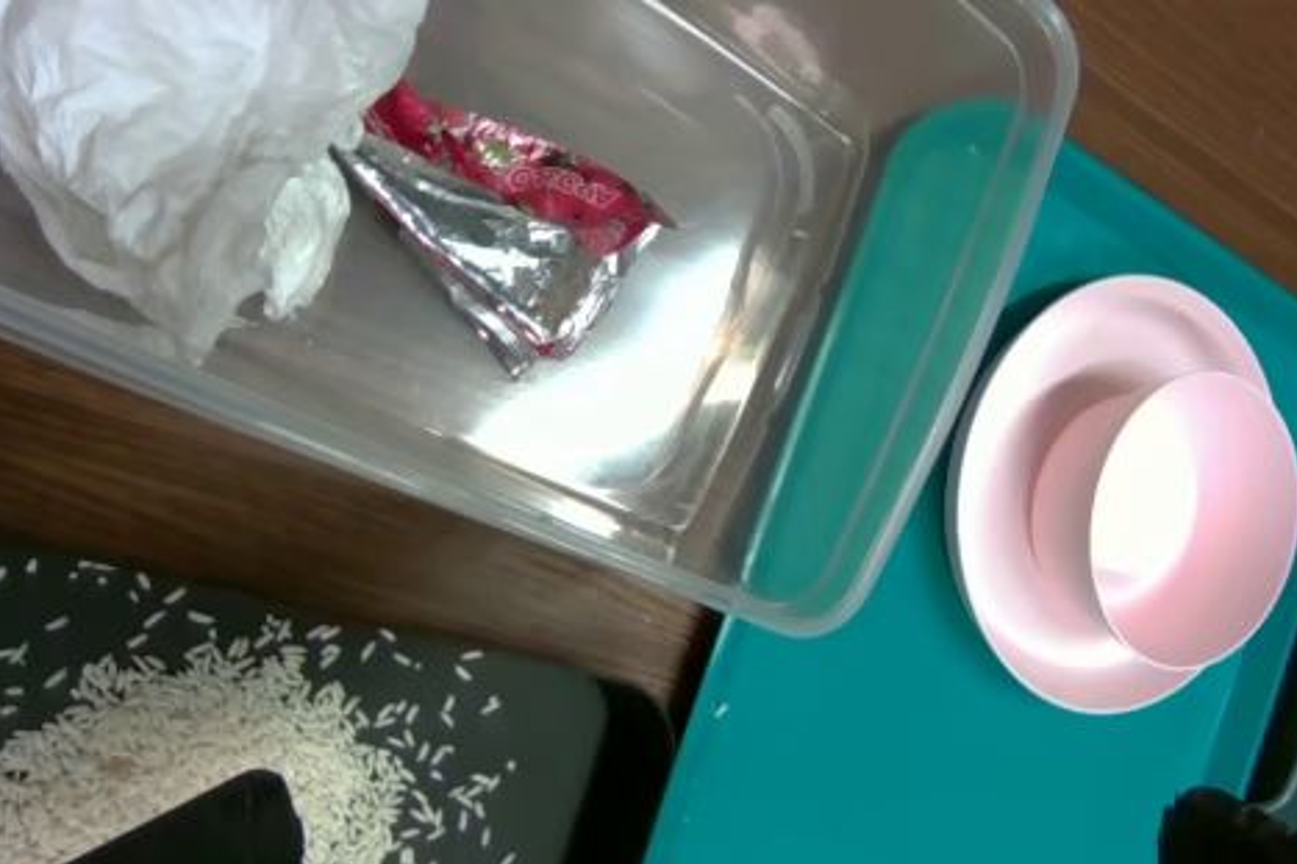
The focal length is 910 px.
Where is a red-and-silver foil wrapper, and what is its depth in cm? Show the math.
Pixel: (529, 231)
Endpoints: (434, 275), (549, 144)
Size in the image = √((549 - 434)² + (275 - 144)²) = 174 px
Physical size ≈ 5.4 cm
Distance from the camera = focal length × physical size / size in the image = 910 × 5.4 / 174 = 28.2 cm
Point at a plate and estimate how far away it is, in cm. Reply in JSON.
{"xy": [1134, 331], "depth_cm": 38.5}
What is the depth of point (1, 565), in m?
0.247
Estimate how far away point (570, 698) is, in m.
0.315
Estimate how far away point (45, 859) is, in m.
0.257
